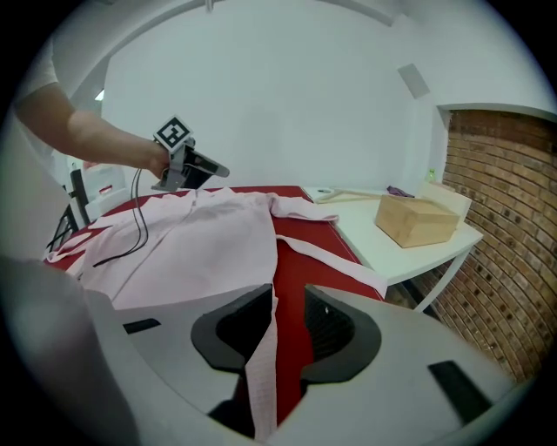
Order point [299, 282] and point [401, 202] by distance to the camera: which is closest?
point [299, 282]

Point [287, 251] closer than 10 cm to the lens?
nope

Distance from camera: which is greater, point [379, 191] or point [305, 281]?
point [379, 191]

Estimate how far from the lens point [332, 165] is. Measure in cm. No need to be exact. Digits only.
68

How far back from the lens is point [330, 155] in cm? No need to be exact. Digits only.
66

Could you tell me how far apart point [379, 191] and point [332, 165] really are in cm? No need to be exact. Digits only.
35

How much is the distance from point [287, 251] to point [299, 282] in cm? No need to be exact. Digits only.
7

